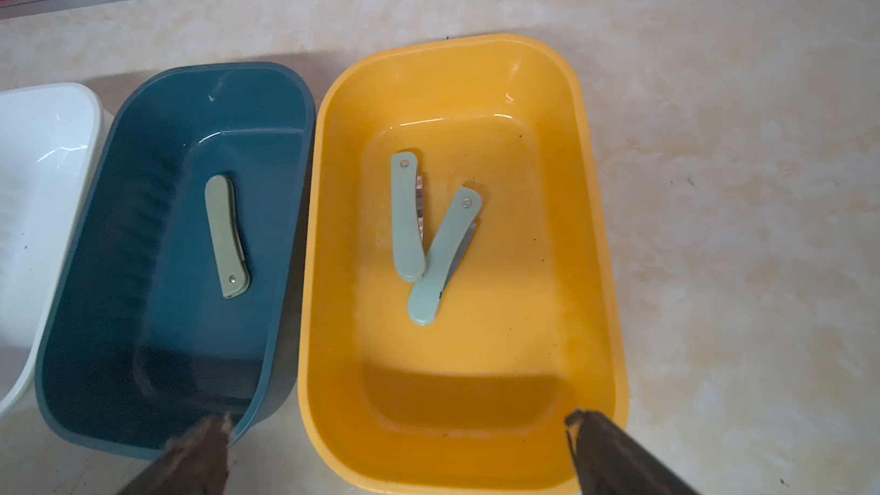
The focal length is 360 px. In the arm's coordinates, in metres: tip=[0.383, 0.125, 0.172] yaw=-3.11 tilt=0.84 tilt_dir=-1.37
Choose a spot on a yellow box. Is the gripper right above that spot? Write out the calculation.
Yellow box: at (434, 409)
Where the gripper would land: (440, 411)
Error right in the picture: about -0.004 m
Error up in the picture: about 0.001 m
Picture right, in the arm's axes = (cos(yaw), sin(yaw)) = (cos(-3.11), sin(-3.11)) = (-1.000, -0.032)
Picture up, in the arm's axes = (-sin(yaw), cos(yaw)) = (0.032, -1.000)
Move = error right * picture right + error up * picture up = -0.004 * (-1.000, -0.032) + 0.001 * (0.032, -1.000) = (0.004, -0.001) m
New position = tip + move = (0.383, 0.125) + (0.004, -0.001) = (0.387, 0.124) m
Distance to move = sqrt(0.004^2 + (-0.001)^2) = 0.004 m
Lined up (within 0.02 m)? 0.004 < 0.02, so yes
